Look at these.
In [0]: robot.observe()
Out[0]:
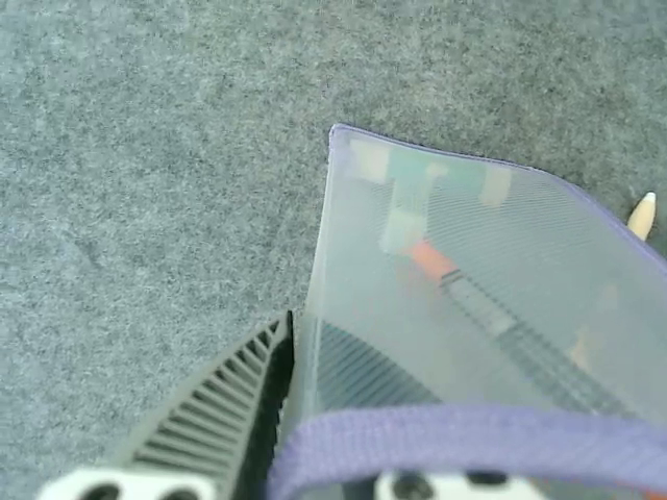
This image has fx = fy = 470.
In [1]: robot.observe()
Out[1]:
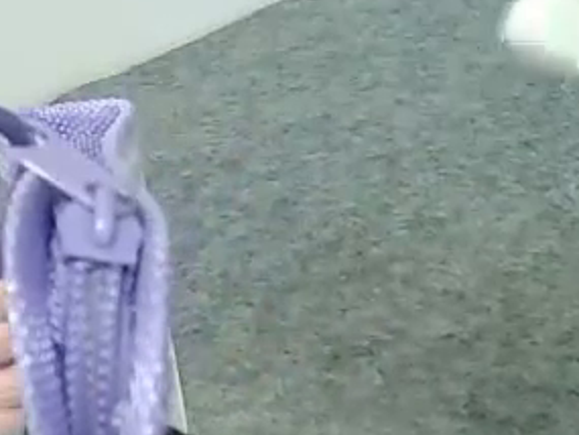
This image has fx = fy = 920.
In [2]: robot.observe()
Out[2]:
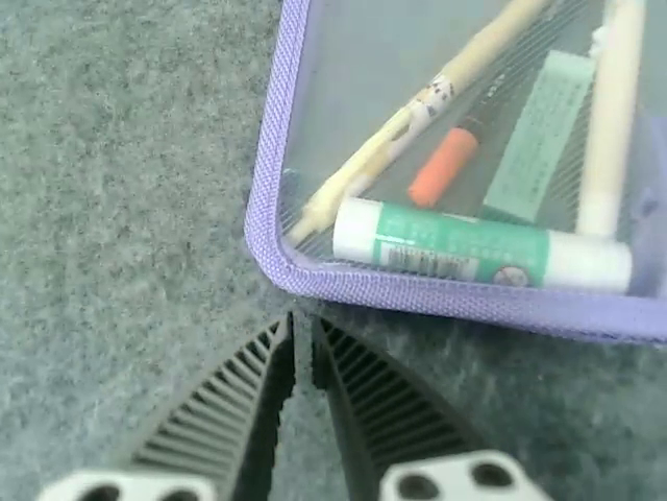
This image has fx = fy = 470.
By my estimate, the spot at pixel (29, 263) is 17.0 cm from the camera.
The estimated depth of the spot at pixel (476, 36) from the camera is 17.6 cm.
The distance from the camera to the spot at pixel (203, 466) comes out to 7.9 cm.
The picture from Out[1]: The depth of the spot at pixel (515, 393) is 39.0 cm.
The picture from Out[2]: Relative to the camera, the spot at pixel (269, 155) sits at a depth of 16.1 cm.
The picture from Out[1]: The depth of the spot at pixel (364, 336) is 41.9 cm.
